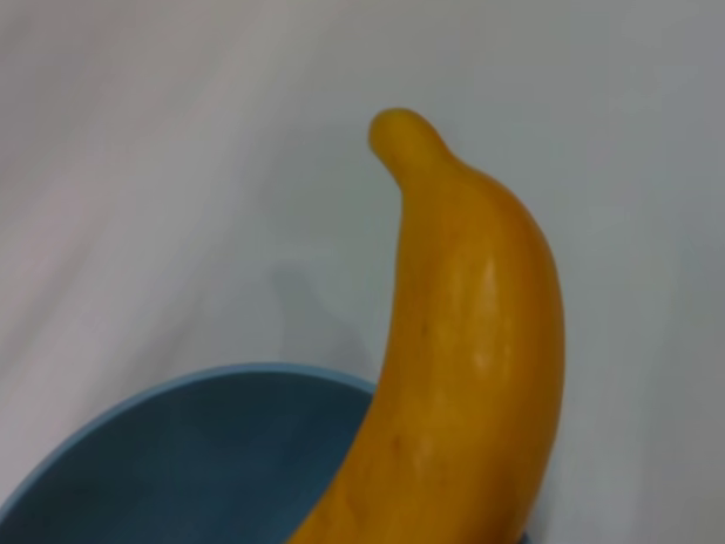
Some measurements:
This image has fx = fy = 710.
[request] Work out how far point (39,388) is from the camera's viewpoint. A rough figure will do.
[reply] 29 cm
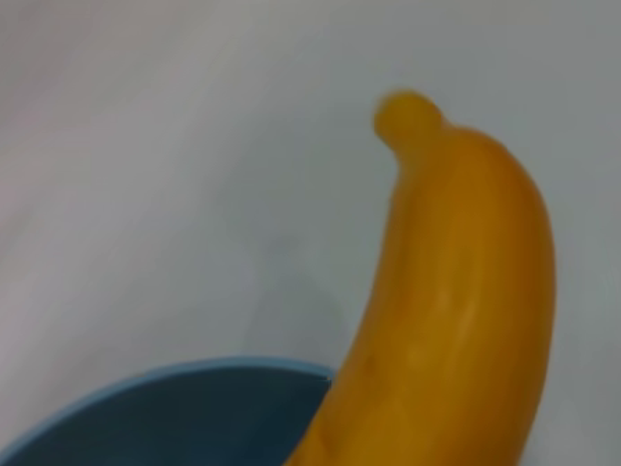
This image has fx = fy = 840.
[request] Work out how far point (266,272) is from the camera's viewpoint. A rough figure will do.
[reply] 31 cm
